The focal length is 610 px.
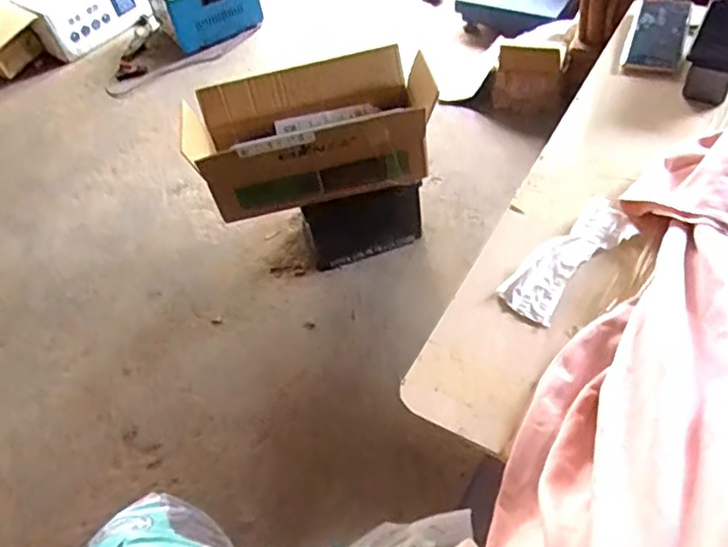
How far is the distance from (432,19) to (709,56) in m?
1.039

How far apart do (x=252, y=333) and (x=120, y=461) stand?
318mm

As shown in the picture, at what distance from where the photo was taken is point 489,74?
1388 mm

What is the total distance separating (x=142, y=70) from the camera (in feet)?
5.484

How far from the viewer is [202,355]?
1.160 meters

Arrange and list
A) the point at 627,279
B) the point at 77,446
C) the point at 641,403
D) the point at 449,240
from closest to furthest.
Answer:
the point at 641,403
the point at 627,279
the point at 77,446
the point at 449,240

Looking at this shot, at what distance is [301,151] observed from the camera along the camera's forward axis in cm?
98.4

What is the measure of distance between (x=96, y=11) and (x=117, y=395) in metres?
1.127

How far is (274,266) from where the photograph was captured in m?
1.257

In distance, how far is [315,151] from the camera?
3.225 feet

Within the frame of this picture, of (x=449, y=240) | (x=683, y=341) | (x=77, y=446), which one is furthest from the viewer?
(x=449, y=240)

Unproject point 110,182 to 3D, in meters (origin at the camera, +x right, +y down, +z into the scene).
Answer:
(-0.595, -0.213, 1.435)

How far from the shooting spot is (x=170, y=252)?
4.331 feet

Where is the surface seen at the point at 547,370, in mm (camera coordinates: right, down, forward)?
(168, 89, 560)

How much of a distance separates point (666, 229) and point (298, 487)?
2.249ft

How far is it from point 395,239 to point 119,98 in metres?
0.876

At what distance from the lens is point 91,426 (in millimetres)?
1095

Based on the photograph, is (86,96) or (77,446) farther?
(86,96)

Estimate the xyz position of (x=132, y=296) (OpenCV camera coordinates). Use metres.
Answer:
(-0.476, 0.048, 1.261)

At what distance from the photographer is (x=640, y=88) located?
78.9 centimetres

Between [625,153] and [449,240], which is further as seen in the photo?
[449,240]

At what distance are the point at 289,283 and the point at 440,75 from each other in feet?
2.197

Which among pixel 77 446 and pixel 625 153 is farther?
pixel 77 446
